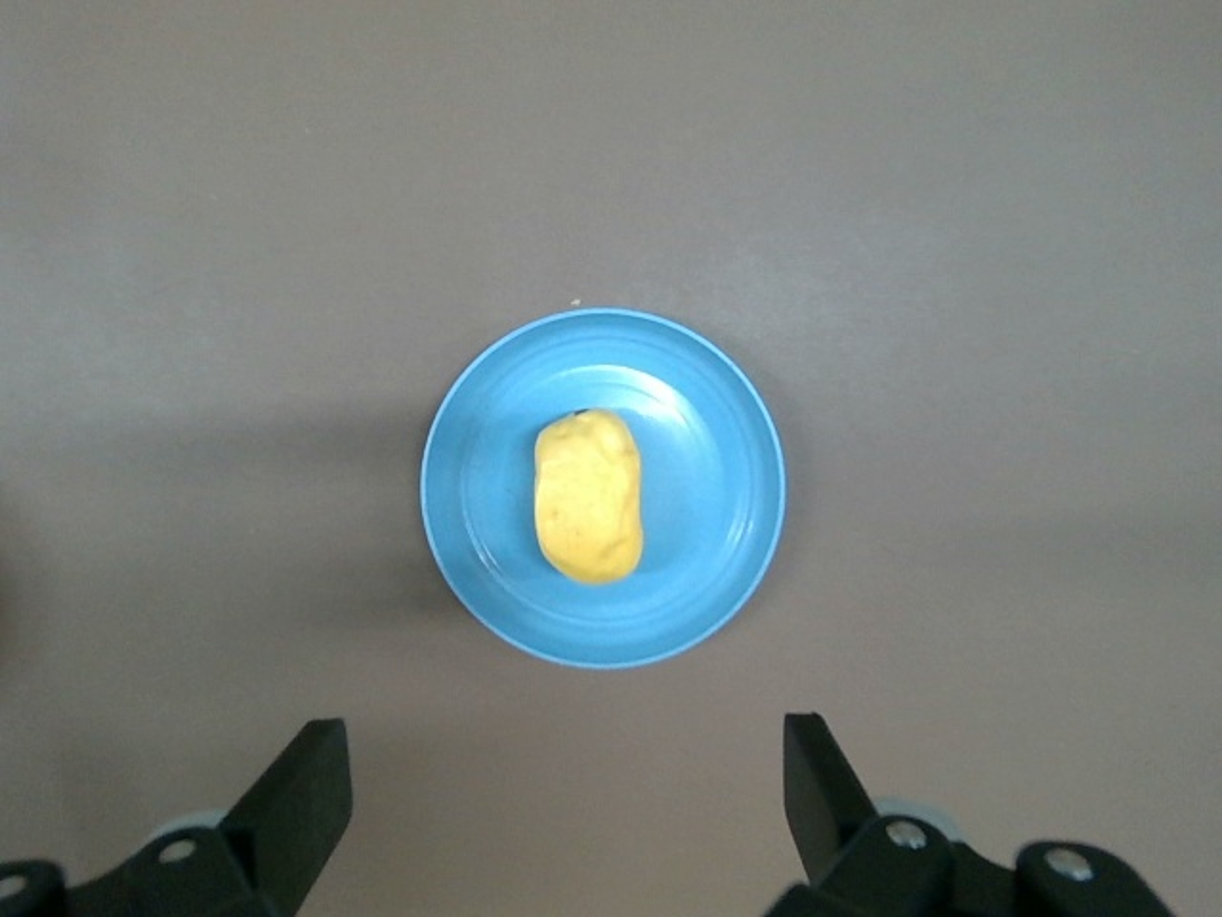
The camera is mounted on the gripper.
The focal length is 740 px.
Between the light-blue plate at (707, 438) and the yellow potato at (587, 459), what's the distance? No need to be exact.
Estimated: 8 cm.
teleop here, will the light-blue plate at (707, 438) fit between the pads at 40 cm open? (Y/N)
Y.
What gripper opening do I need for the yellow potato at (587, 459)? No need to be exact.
Something like 5 cm.
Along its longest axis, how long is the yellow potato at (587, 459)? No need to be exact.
I'd put the yellow potato at (587, 459) at 9 cm.
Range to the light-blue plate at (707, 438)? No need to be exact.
The camera is 41 cm from the light-blue plate at (707, 438).
